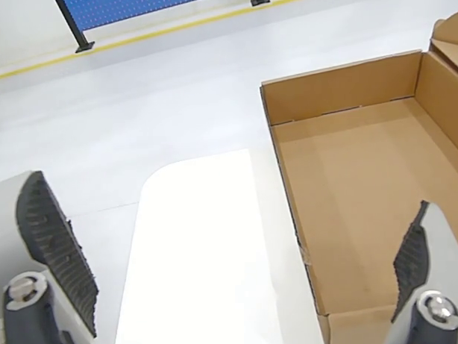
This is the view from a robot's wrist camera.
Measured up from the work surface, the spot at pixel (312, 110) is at 17 mm.
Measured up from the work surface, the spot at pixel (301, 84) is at 58 mm.
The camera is 306 mm above the work surface.
